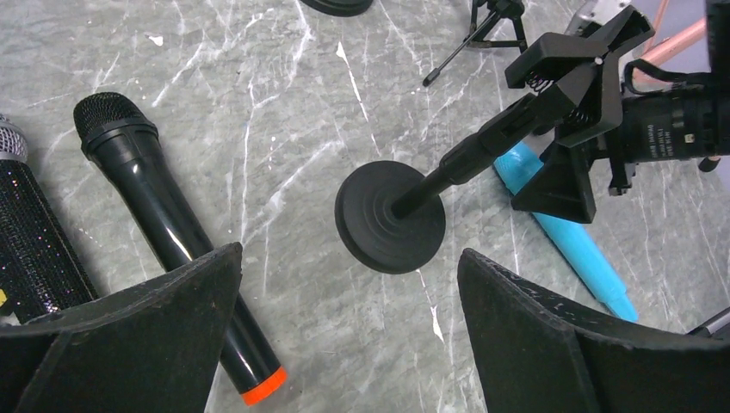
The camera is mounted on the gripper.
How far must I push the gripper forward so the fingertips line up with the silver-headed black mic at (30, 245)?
Estimated 1.6in.
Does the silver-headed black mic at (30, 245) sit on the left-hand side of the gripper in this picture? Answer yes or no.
yes
